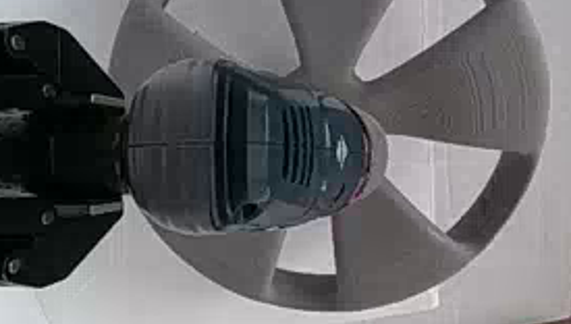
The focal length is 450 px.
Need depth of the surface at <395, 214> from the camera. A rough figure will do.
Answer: 31 cm
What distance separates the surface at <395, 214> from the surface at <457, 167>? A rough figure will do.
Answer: 81 cm
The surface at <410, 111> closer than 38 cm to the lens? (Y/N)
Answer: Y
